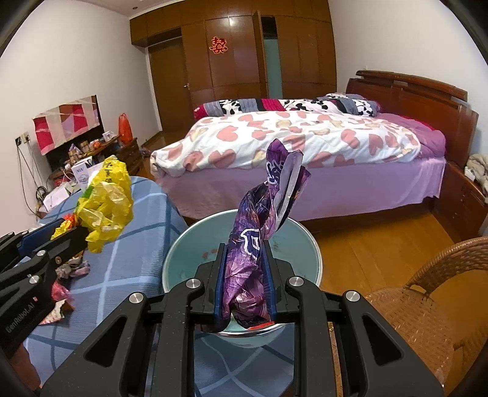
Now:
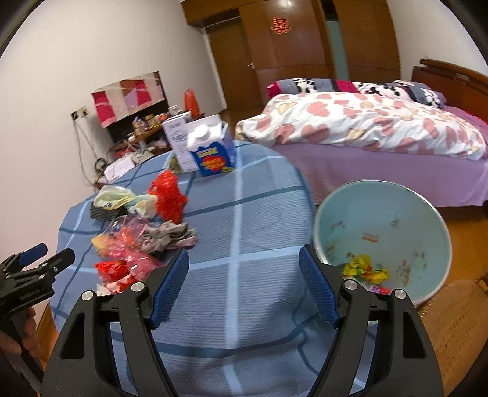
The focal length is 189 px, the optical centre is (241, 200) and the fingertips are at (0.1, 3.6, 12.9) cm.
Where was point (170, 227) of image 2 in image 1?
[70, 259]
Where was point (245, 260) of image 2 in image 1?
[110, 286]
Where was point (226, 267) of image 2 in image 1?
[100, 290]
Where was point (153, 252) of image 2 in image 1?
[60, 279]
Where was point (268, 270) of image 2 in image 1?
[123, 293]
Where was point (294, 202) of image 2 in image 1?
[154, 237]
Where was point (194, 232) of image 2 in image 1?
[87, 263]
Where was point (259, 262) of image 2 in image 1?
[119, 287]
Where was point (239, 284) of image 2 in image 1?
[105, 302]
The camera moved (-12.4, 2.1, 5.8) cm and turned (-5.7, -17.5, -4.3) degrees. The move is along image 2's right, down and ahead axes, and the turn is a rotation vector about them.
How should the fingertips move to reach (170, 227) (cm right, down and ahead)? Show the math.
In image 1: (70, 259)
Lens distortion: too large to triangulate
Depth by eye ≈ 23.6 cm
Right of the camera ≈ -9.5 cm
Down from the camera ≈ 3.6 cm
Offset = (right, down, depth) − fingertips = (-9.5, 3.6, 23.6) − (0.1, 3.6, 12.9) = (-9.6, 0.0, 10.7) cm
Is that point where the fingertips would close? no
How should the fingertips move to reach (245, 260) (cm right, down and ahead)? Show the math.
In image 1: (110, 286)
Lens distortion: too large to triangulate
Depth by eye ≈ 19.4 cm
Right of the camera ≈ 0.4 cm
Down from the camera ≈ 6.4 cm
Offset = (right, down, depth) − fingertips = (0.4, 6.4, 19.4) − (0.1, 3.6, 12.9) = (0.3, 2.8, 6.5) cm
Is that point where the fingertips would close? no
